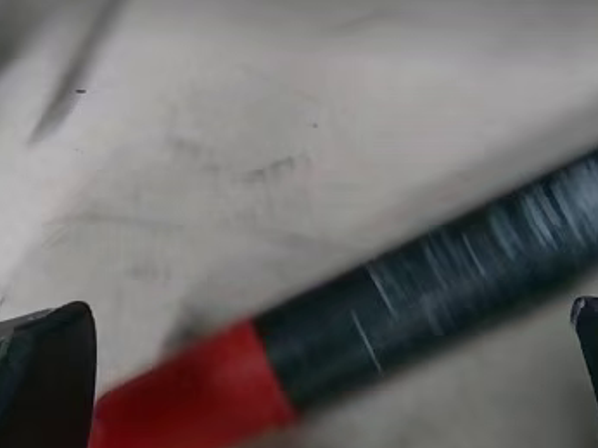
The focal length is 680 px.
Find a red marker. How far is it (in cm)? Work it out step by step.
Location: (455, 281)
Opposite edges: (435, 229), (482, 327)
Size in pixels = √((482 − 435)² + (327 − 229)²) = 109 px
Real size ≈ 1.7 cm
Distance = focal length × real size / size in pixels = 680 × 1.7 / 109 = 10.6 cm
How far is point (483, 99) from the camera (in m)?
0.124
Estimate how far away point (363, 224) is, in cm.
12.0
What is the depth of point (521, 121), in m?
0.120
